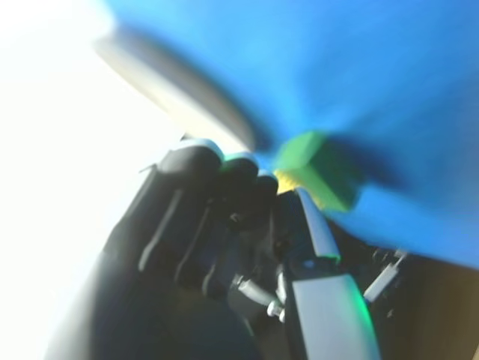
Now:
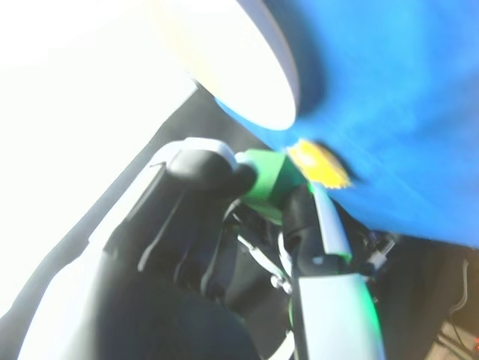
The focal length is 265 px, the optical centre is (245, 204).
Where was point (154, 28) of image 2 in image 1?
[128, 89]
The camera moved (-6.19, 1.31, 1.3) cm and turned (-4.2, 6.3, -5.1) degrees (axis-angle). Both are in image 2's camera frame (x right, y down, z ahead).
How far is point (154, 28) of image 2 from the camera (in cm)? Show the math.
Match in image 1: (128, 89)
Lens distortion: too large to triangulate
Depth: about 25.9 cm
